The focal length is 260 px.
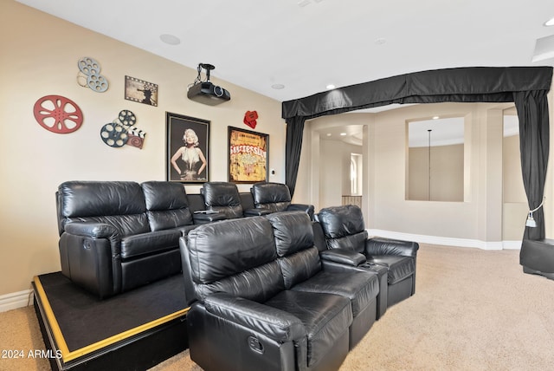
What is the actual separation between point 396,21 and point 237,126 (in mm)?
3034

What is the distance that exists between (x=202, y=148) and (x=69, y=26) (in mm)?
2165

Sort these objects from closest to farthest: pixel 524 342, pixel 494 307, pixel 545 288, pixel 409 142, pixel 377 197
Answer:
pixel 524 342
pixel 494 307
pixel 545 288
pixel 377 197
pixel 409 142

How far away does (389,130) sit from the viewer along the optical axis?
605 cm

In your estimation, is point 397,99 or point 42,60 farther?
point 397,99

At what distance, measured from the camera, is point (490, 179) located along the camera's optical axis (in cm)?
492

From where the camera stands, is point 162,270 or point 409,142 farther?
point 409,142

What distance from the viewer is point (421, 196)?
363 inches

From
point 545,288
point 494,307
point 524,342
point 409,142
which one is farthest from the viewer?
point 409,142

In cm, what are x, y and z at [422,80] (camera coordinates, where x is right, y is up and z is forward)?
(230, 166, 409)

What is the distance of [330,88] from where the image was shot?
197 inches

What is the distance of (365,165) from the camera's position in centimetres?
641

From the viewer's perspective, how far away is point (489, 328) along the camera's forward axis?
2250 mm

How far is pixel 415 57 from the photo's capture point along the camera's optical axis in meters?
3.66

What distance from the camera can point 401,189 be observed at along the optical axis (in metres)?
5.90

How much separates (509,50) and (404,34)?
154cm

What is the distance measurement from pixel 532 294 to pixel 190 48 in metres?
5.19

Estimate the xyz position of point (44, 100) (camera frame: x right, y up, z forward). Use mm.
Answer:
(-2521, 925, 2812)

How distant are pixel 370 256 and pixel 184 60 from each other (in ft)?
12.5

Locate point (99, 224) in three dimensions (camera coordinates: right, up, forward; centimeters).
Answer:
(-154, -34, 225)

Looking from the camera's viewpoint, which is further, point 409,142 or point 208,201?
point 409,142

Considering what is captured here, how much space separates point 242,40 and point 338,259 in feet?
9.50

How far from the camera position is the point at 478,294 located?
293 cm
